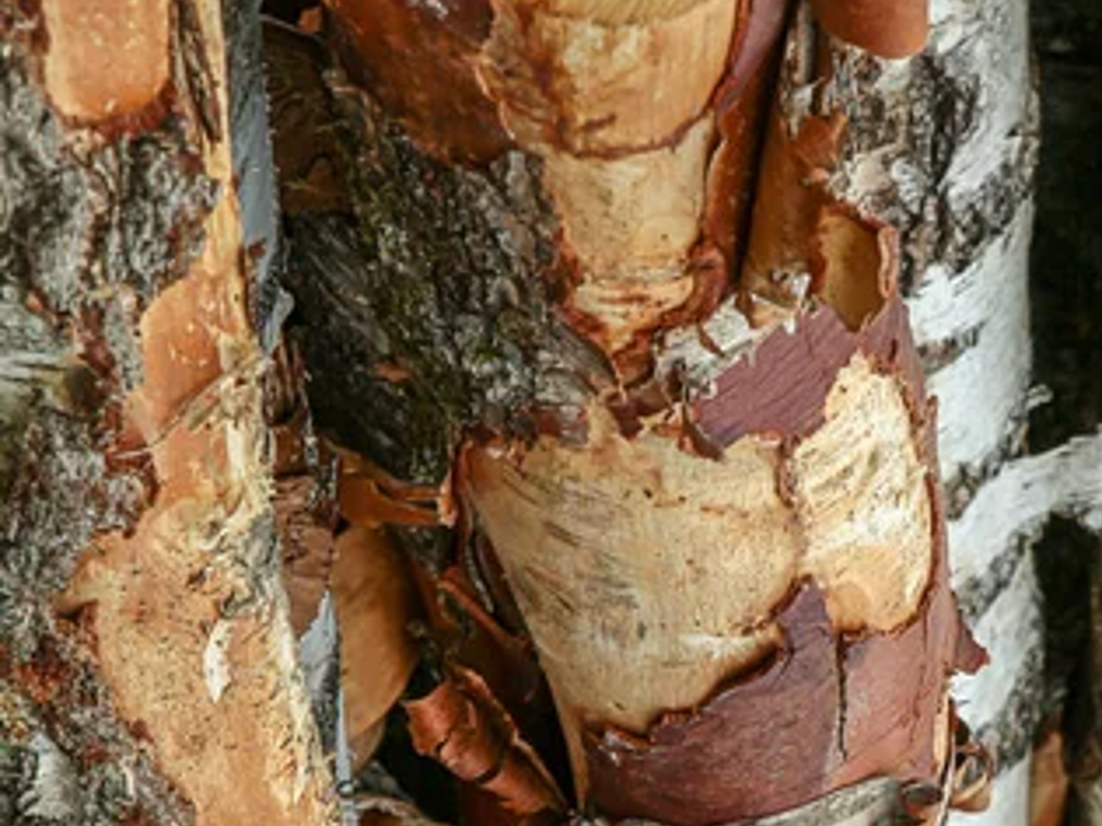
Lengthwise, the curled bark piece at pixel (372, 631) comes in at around 5 cm.
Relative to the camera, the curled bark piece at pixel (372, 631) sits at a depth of 93 cm.
